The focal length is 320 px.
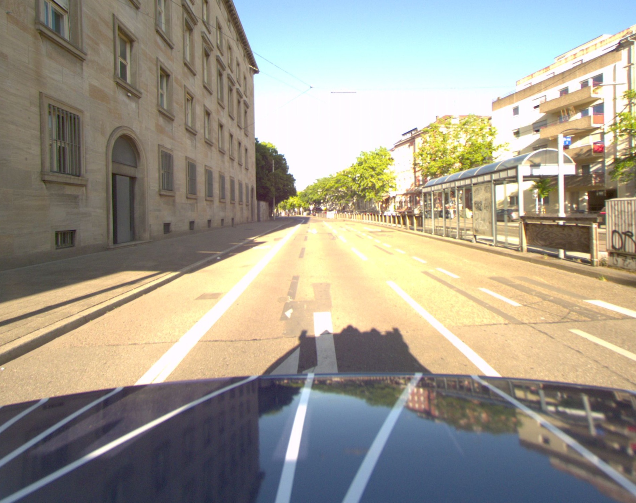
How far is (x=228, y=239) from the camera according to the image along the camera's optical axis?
59.2ft

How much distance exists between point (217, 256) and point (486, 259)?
9.14m

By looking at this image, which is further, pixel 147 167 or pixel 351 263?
pixel 147 167

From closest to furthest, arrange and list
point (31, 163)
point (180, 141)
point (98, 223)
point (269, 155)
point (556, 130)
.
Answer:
point (31, 163)
point (98, 223)
point (180, 141)
point (556, 130)
point (269, 155)

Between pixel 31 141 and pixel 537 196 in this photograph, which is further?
pixel 537 196

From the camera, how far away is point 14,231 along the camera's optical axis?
7752mm

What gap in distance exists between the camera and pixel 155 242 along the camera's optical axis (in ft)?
48.3

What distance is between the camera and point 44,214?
862 cm

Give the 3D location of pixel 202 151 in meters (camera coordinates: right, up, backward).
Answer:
(-7.83, 6.71, -20.64)

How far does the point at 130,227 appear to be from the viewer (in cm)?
1354

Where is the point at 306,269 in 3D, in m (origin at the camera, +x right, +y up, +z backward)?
(-0.36, -0.49, -9.32)

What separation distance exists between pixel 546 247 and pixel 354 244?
8081 mm

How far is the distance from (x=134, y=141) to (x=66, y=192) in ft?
14.1

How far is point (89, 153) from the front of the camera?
10.1 meters

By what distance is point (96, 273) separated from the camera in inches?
325

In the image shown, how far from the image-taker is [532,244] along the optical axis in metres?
9.17

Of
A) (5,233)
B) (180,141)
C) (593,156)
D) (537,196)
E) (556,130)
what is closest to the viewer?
(5,233)

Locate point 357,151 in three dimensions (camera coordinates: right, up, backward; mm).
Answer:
(8290, 21193, -65693)

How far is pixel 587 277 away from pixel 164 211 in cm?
1603

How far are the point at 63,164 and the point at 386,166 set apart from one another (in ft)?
194

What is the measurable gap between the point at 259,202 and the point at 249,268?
3955 centimetres

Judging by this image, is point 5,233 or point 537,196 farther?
point 537,196

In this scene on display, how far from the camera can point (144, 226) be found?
13786 millimetres
